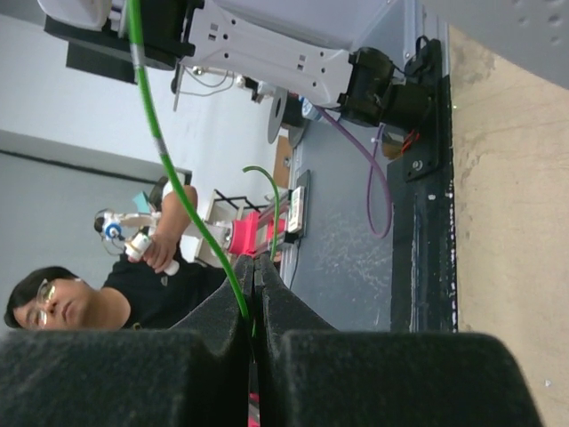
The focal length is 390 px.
Input: depth from camera for the point at column 338, row 234
(Unit: metres)
Output: 0.735 m
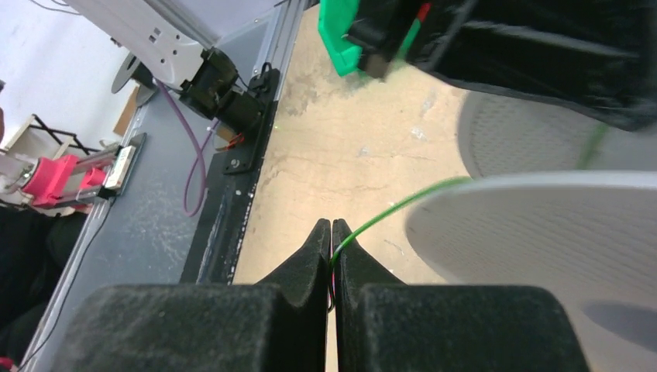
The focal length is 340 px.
Input: depth from camera for the point at column 181, row 63
(Unit: metres)
Output: 0.431 m
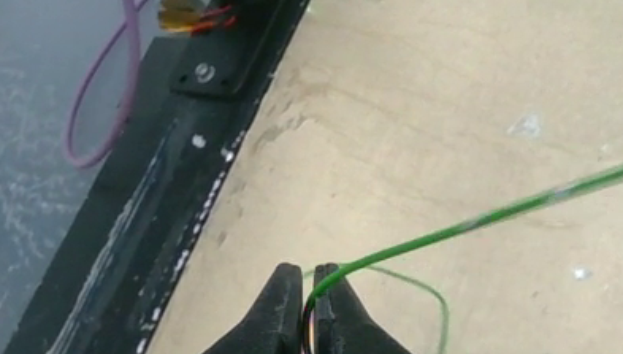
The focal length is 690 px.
Input: depth from camera for the point at column 186, row 111
(Unit: metres)
Output: 0.484 m
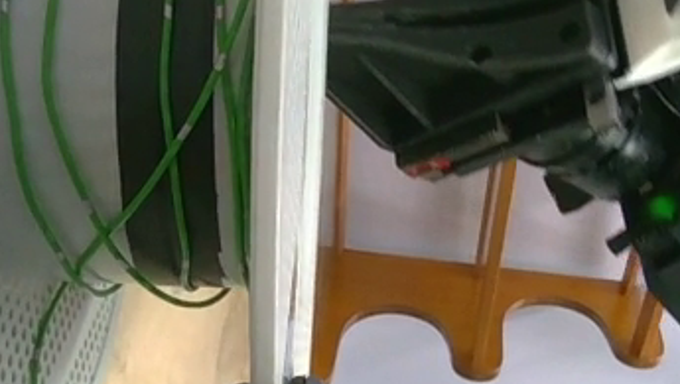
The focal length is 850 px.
Input: depth from camera for the point at column 351, row 229
(Unit: metres)
Output: 0.817 m
